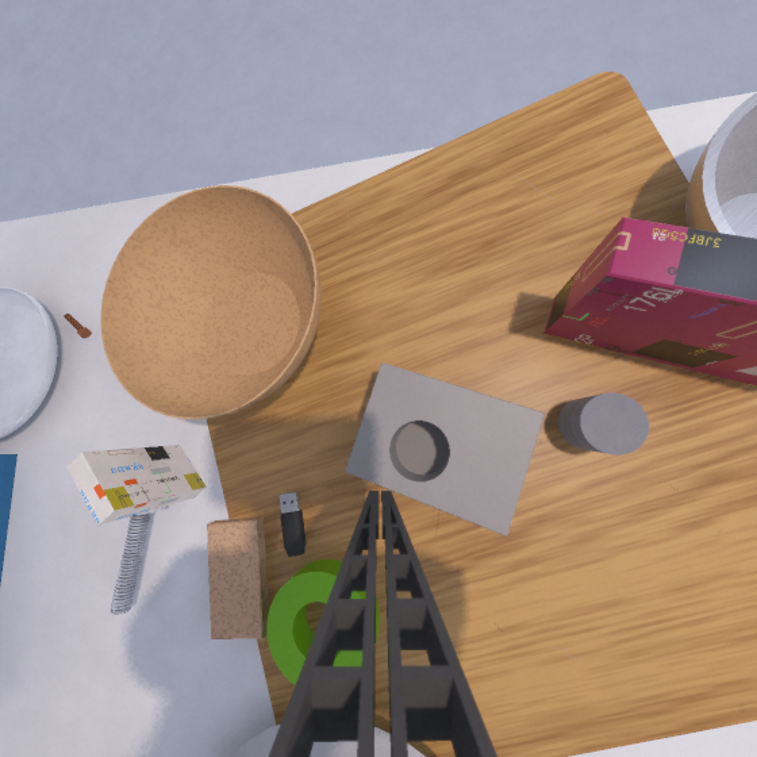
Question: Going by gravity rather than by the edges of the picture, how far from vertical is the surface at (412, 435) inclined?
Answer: 90 deg

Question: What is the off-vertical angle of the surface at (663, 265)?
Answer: 90 deg

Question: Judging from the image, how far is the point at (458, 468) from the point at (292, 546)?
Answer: 12cm

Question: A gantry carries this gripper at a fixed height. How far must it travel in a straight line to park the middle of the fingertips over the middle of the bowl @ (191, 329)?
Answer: 15cm

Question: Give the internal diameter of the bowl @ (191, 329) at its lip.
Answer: 14cm

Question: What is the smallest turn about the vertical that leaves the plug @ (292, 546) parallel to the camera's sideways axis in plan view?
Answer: 80 deg

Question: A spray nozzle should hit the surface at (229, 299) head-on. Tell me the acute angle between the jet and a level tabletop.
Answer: 90 deg

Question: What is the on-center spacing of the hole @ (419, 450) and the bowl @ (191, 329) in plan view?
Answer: 15cm

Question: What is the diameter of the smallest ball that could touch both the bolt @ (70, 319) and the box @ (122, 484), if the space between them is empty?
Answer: 13cm

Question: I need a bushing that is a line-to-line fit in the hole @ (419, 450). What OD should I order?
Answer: 3cm

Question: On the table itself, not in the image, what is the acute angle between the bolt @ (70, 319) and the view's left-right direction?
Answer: 38 deg

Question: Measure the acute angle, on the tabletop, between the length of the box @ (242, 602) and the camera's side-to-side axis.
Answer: 83 deg

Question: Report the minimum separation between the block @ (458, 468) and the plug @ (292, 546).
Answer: 4cm

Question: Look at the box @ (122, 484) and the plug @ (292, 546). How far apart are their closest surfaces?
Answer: 6cm

